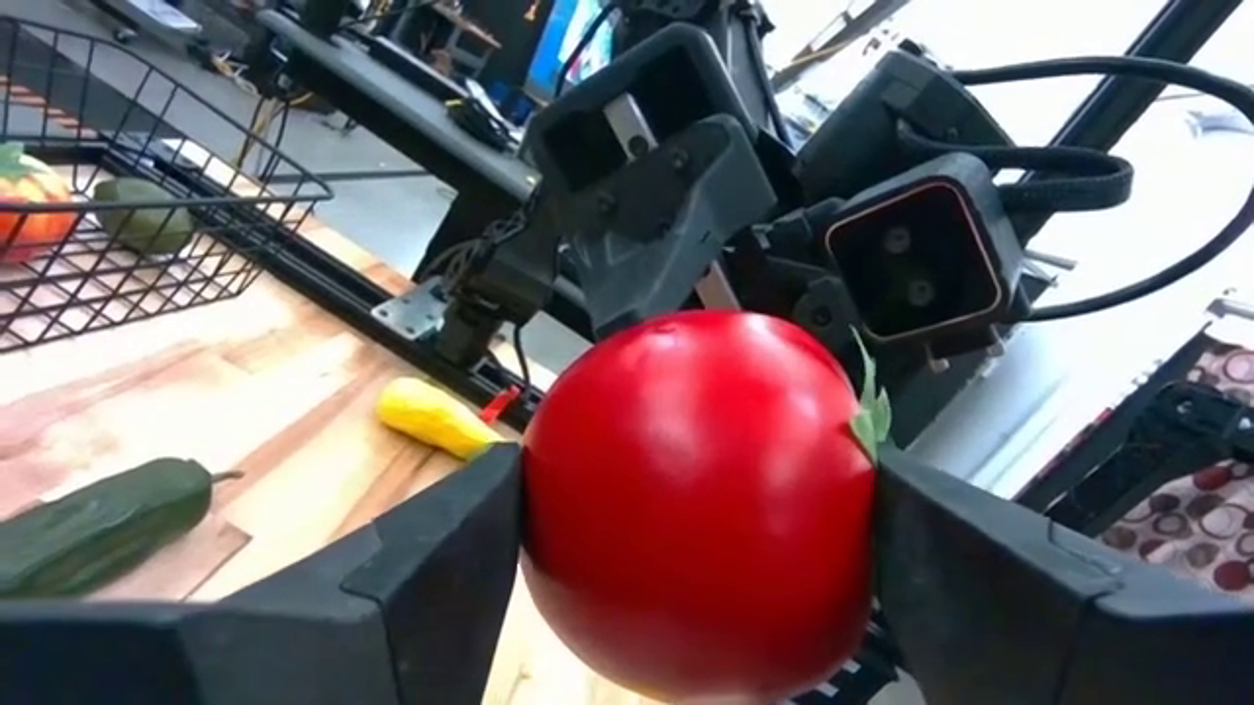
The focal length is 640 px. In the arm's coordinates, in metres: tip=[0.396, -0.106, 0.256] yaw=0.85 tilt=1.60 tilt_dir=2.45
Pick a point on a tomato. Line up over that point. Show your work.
Tomato: at (698, 470)
Going straight down, the gripper lands at: (691, 469)
Gap right in the image ≈ -0.007 m
Gap up in the image ≈ -0.021 m
Image right, in the arm's axes = (cos(yaw), sin(yaw)) = (cos(0.85), sin(0.85)) = (0.660, 0.751)
Image up, in the arm's axes = (-sin(yaw), cos(yaw)) = (-0.751, 0.660)
Move = gap right * image right + gap up * image up = -0.007 * (0.660, 0.751) + (-0.021) * (-0.751, 0.660) = (0.011, -0.019) m
Goal = tip + move = (0.396, -0.106) + (0.011, -0.019) = (0.407, -0.125) m
Distance to move = sqrt(0.011^2 + (-0.019)^2) = 0.022 m
Lined up to begin with (within 0.02 m)? 0.022 >= 0.02, so no
